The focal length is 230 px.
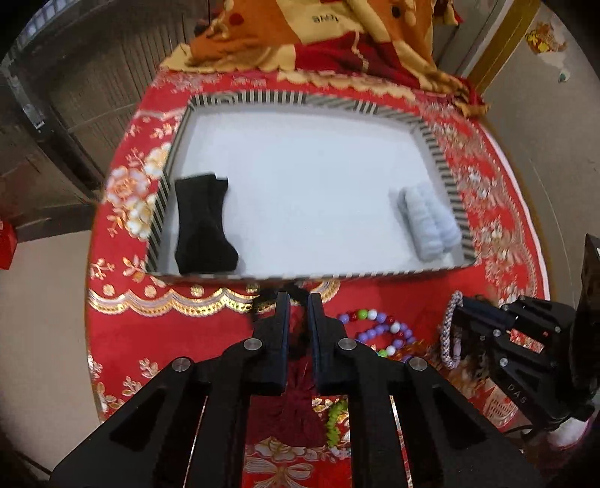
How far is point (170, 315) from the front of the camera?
7.19 inches

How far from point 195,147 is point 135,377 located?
26.1cm

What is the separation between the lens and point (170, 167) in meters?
0.20

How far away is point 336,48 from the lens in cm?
33.0

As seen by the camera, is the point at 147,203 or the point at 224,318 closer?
the point at 224,318

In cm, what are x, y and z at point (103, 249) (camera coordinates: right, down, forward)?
(-20.3, 0.4, 18.0)

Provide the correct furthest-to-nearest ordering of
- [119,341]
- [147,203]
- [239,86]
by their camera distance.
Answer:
[239,86] > [147,203] > [119,341]

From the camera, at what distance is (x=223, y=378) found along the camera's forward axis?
2.42 inches

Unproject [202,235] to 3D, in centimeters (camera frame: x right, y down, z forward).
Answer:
(-7.6, -0.8, 17.5)

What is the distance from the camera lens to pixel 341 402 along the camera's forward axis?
174 millimetres

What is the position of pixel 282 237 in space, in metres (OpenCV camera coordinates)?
(-0.014, -0.008, 0.219)

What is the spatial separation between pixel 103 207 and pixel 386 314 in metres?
0.33

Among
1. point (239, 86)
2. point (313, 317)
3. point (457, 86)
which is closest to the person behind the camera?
point (313, 317)

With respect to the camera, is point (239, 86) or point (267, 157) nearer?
point (267, 157)

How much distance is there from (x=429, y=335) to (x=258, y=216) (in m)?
0.22

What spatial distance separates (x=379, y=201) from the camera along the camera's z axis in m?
0.25

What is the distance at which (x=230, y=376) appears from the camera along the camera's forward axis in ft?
0.20

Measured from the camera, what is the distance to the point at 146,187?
0.717ft

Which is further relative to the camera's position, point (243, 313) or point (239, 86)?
point (239, 86)

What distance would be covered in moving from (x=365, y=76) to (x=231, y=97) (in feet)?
0.91

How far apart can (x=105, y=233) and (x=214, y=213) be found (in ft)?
0.43

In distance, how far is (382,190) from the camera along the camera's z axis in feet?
0.83
